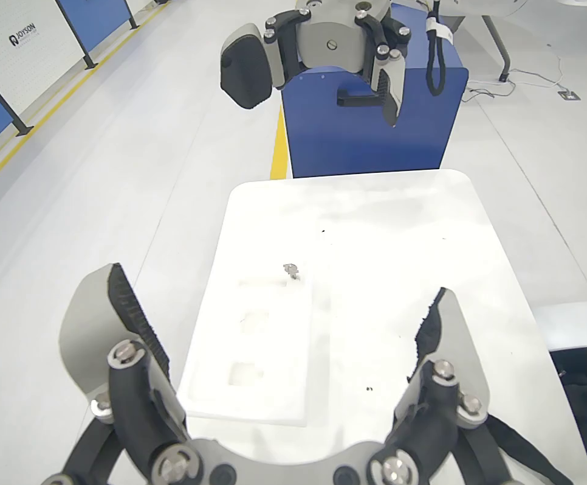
The extra depth of the surface at 47,38 over the surface at 90,255 is one hundred forty-three centimetres.
The distance separating the surface at 549,233 and the surface at 47,38 is roughly four hundred sixty-one centimetres.
Between the surface at 90,255 and the surface at 113,3, the distance is four hundred thirty-two centimetres.
From where the picture was taken, the surface at 580,399 is about sixty-five centimetres away.
Checking the surface at 549,233 against the surface at 121,125, the farther from the camera turns out to be the surface at 121,125.
